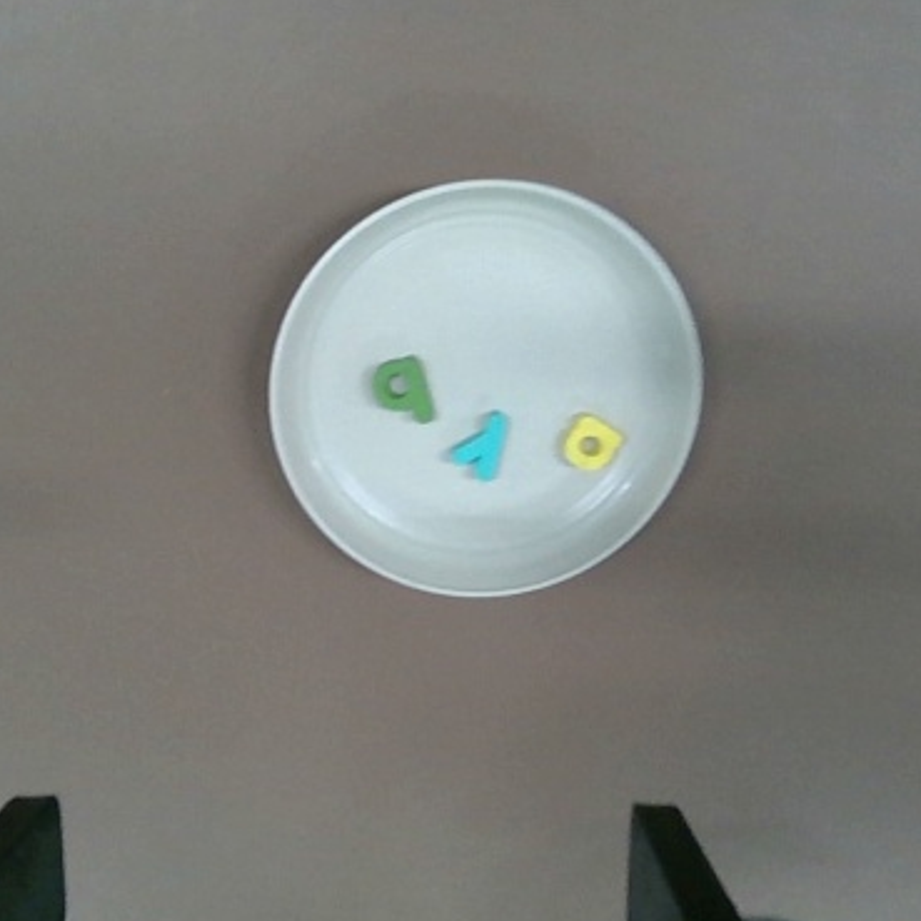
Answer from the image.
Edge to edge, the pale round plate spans 20 centimeters.
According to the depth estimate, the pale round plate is 45 centimeters from the camera.
